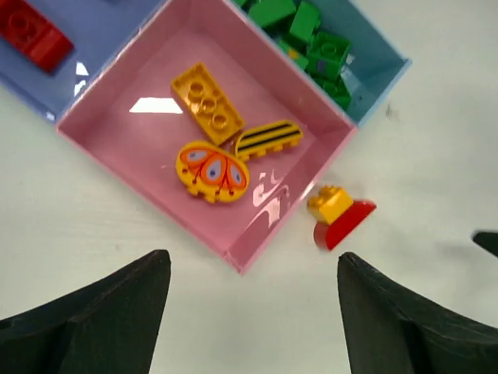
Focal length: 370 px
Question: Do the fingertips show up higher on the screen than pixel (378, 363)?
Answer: Yes

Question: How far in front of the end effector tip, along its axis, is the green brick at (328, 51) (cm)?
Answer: Around 23.8 cm

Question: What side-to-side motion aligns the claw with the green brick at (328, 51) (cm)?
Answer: Right: 6.1 cm

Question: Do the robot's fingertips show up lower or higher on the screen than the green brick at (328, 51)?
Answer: Lower

